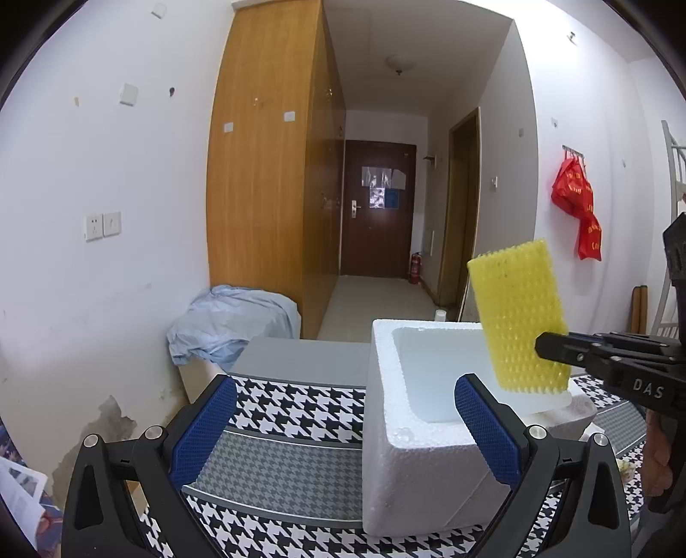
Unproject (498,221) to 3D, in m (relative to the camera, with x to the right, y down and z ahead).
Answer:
(1.066, -0.535, 1.556)

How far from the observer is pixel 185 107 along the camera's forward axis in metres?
0.88

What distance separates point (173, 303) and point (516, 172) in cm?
208.3

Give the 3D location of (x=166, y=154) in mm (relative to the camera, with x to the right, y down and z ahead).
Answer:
(-819, -659, 871)

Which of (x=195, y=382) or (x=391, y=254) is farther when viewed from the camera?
(x=391, y=254)

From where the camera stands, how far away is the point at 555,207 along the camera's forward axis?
1075 millimetres

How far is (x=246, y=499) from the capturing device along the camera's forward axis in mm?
209

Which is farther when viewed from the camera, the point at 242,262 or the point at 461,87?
the point at 461,87

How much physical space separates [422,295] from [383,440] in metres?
3.25

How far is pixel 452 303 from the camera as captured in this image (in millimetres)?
2833

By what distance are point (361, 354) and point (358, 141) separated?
3.71 meters

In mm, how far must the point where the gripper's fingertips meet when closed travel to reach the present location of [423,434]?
62

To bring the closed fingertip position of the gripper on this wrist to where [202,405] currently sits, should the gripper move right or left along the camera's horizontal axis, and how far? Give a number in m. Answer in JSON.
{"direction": "left", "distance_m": 0.051}

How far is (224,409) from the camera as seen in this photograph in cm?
9.3

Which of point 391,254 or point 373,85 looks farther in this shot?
point 391,254

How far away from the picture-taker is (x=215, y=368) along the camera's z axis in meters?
1.02

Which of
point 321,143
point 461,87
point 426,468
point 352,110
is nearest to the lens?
point 426,468

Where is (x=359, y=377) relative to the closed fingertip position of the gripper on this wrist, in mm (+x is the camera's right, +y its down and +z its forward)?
(24, 103, 317)

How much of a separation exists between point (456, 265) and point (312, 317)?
173.8cm

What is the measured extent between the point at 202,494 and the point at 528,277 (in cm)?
36.9

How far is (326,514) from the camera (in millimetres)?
205

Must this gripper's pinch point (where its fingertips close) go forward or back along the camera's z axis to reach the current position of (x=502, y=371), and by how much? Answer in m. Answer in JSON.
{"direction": "forward", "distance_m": 0.049}

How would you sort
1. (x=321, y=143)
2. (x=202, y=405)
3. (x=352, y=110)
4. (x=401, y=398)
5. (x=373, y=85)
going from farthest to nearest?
(x=352, y=110) → (x=373, y=85) → (x=321, y=143) → (x=401, y=398) → (x=202, y=405)

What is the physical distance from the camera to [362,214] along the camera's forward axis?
12.144 feet

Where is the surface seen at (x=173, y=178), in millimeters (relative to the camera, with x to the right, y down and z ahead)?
(-818, -571, 971)

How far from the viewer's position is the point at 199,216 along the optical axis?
4.144ft

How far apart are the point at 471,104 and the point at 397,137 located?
1749mm
